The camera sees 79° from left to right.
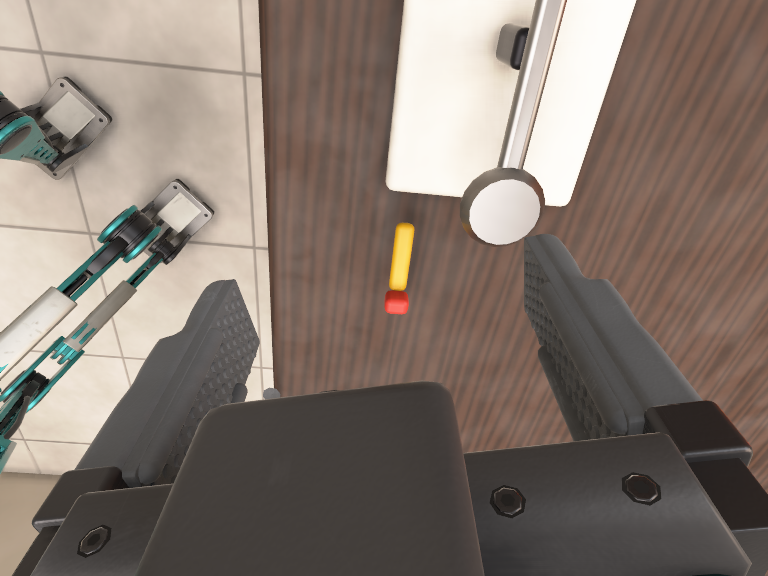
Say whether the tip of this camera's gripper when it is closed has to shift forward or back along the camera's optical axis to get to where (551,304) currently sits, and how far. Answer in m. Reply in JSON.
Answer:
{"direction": "back", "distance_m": 0.041}

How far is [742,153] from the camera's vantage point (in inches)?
11.45

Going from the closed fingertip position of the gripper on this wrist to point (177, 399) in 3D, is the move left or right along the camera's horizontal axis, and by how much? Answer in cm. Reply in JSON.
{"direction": "left", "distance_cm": 4.8}

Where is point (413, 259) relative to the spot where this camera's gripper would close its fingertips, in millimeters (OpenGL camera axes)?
(22, 22, -173)

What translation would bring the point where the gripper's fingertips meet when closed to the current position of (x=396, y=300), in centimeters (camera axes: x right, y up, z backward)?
(0.9, -0.7, -14.9)

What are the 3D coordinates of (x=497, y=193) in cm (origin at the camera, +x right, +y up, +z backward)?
(5.7, 4.7, -23.2)

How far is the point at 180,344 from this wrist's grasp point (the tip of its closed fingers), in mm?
65

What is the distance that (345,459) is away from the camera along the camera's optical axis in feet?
0.156

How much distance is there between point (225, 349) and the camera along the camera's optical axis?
0.138 m

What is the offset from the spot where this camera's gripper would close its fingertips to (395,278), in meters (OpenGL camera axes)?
(0.008, 0.008, -0.152)

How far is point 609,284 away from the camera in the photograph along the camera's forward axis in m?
0.118

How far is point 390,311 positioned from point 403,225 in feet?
0.192

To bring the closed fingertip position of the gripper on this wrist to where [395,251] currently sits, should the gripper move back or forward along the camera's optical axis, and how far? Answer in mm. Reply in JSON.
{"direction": "forward", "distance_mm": 142}

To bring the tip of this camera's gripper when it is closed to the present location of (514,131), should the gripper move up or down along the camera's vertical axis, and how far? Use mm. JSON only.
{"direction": "up", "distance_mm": 76}

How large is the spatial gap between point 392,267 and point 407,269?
1.0cm

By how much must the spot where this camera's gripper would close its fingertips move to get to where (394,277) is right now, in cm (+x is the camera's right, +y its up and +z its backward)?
(0.7, 0.9, -15.1)

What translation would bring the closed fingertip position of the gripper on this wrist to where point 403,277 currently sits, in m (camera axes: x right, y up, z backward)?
(0.013, 0.009, -0.151)

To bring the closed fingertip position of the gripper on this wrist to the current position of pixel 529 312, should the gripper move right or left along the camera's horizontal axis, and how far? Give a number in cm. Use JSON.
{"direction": "right", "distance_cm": 4.8}

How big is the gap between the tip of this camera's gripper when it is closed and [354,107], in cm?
16.2
